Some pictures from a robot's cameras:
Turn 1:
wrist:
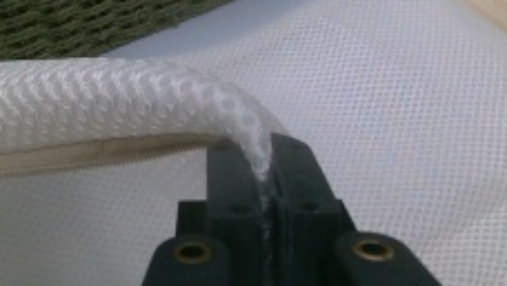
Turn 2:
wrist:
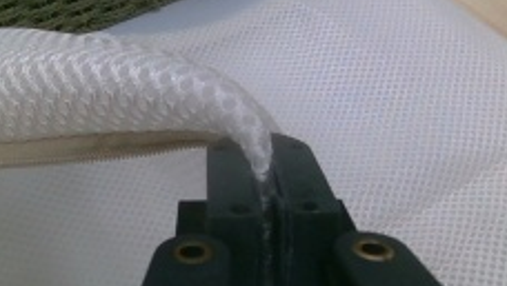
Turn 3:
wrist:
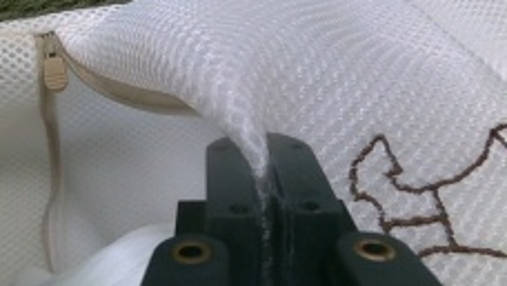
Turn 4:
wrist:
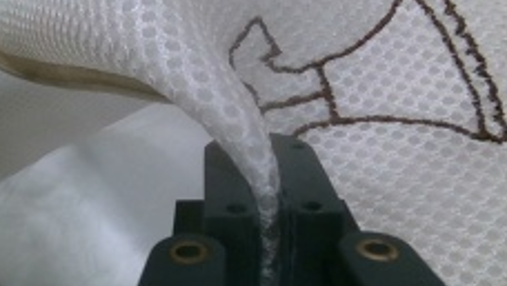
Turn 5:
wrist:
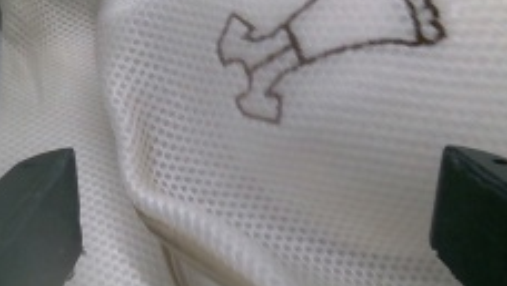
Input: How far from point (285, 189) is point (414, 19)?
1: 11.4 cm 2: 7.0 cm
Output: 2
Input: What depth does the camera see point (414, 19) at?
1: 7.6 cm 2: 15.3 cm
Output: 2
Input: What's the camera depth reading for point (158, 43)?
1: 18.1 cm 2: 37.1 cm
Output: 1
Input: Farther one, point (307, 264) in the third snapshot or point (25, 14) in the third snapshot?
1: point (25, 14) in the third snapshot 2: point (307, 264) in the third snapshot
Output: 1
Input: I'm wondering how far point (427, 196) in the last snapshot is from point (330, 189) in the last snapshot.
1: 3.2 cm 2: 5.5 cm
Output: 1
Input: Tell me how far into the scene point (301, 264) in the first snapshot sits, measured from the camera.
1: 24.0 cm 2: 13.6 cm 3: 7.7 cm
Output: 3
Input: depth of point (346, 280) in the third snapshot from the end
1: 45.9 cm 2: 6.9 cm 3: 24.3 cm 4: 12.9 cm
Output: 2
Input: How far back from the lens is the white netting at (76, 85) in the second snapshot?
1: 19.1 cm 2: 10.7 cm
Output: 2
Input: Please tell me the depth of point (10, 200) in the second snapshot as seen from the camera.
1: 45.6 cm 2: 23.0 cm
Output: 2
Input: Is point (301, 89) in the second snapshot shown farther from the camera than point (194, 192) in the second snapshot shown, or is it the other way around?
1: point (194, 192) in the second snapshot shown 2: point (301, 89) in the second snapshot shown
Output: 2
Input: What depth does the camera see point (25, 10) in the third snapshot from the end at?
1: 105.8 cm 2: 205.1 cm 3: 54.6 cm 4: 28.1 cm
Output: 4
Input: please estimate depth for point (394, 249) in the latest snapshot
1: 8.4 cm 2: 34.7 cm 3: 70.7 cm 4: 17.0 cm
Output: 4
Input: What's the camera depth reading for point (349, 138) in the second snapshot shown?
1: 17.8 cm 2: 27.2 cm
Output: 2
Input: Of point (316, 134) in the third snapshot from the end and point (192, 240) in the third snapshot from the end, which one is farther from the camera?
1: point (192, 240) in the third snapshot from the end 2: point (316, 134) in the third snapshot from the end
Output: 2
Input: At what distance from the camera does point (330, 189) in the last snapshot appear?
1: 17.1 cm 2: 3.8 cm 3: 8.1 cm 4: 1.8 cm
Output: 1
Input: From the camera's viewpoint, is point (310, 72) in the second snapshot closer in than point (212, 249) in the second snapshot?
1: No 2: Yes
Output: 1
